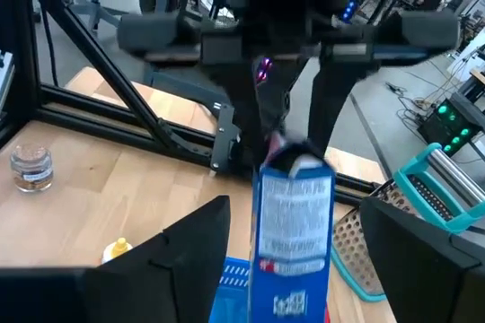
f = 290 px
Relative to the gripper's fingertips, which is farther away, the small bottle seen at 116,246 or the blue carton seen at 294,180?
small bottle
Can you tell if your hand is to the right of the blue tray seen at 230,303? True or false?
true
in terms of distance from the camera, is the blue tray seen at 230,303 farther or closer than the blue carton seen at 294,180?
farther
